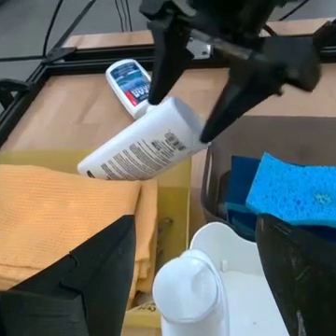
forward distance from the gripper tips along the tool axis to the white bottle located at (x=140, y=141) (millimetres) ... 179
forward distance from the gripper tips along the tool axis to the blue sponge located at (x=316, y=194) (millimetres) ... 139
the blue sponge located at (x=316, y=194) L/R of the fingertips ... right
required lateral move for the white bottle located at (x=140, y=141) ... left
